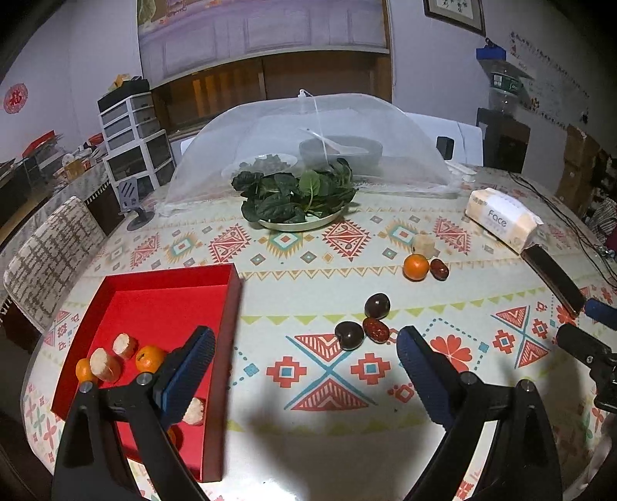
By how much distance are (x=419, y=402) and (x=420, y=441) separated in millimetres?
39

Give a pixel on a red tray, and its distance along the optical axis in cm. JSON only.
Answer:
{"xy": [162, 297], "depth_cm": 28.2}

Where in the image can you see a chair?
(50, 254)

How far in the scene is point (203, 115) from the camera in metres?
1.30

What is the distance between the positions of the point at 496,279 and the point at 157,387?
15.04 inches

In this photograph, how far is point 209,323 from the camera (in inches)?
9.87

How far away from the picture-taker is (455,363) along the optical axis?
18.9cm

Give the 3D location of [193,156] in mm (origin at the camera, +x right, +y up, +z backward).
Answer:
(-264, 244, -469)

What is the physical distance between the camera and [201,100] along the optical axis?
4.026 ft

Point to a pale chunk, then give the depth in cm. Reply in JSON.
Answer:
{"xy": [422, 244], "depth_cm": 29.2}

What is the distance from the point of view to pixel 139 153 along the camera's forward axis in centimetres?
105.2

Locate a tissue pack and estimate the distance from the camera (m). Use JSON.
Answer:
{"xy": [501, 222], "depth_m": 0.301}

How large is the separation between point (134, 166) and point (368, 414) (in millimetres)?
1639

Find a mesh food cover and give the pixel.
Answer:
(309,143)

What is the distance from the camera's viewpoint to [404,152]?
0.43 meters

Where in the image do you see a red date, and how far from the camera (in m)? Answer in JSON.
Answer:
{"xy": [376, 328], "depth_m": 0.216}

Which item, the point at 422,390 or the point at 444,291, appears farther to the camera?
the point at 444,291

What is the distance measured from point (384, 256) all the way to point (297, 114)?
1.321ft

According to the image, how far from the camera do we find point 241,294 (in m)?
0.28

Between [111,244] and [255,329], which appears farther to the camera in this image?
[111,244]

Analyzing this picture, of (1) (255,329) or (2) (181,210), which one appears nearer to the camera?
(1) (255,329)

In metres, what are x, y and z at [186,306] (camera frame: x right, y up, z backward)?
(-0.153, -0.057, -0.270)

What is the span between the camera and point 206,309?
26.6 centimetres
